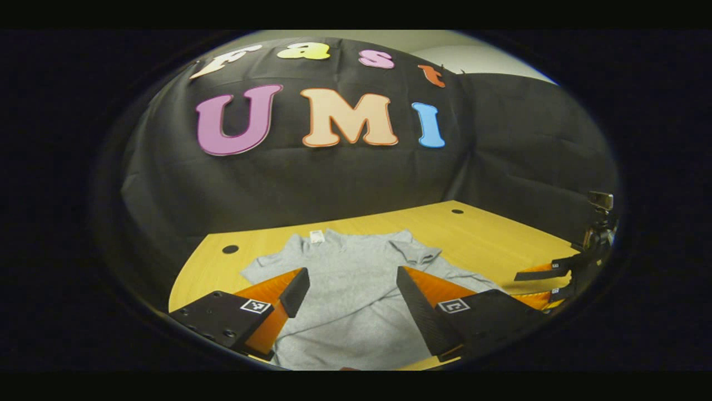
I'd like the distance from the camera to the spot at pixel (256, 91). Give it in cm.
38.1 cm.
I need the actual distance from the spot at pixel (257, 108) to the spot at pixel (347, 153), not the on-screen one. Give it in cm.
35.0 cm.
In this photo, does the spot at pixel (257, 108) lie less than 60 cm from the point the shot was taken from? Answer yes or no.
Yes.
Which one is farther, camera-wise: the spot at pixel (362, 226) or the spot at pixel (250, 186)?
The spot at pixel (362, 226).
